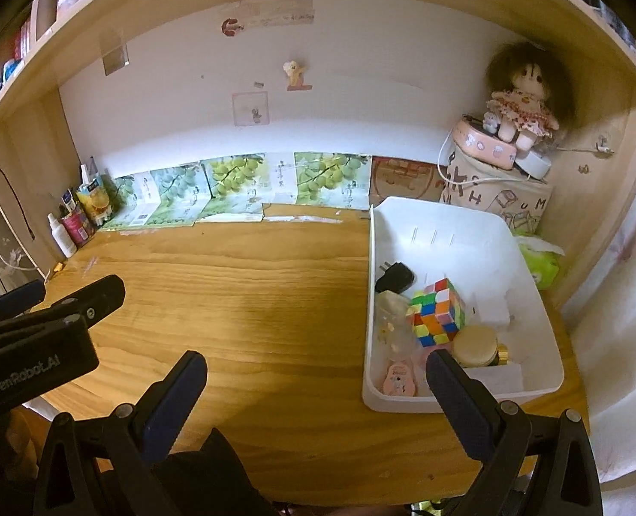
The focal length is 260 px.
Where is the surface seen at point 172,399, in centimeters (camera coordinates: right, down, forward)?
(-4.9, 4.7, 7.0)

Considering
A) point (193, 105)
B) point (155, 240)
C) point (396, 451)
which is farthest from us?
point (155, 240)

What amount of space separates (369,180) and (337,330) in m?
0.337

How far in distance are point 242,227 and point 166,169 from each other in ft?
0.875

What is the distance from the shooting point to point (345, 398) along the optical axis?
27.5cm

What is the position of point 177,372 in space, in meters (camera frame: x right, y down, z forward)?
(-0.051, 0.041, 0.079)

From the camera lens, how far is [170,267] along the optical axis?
17.02 inches

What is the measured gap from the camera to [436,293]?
0.289 m

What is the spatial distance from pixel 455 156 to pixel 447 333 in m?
0.334

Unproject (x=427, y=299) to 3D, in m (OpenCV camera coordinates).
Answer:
(0.130, 0.048, 0.292)

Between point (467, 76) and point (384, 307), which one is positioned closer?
point (384, 307)

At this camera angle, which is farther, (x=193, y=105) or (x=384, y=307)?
(x=193, y=105)

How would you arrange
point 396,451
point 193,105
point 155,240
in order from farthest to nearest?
point 155,240
point 193,105
point 396,451

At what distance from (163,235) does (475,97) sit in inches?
27.33

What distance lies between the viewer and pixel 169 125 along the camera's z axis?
46.0cm

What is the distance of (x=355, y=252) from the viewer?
44.7cm

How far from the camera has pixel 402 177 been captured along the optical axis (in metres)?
0.527

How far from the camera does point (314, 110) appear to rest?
44.3 cm

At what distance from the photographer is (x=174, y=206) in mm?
581

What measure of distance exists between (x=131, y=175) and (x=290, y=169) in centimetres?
43.2

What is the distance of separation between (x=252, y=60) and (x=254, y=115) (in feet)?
0.385

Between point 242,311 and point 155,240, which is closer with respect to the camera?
point 242,311

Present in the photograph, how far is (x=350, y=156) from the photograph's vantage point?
1.639 feet
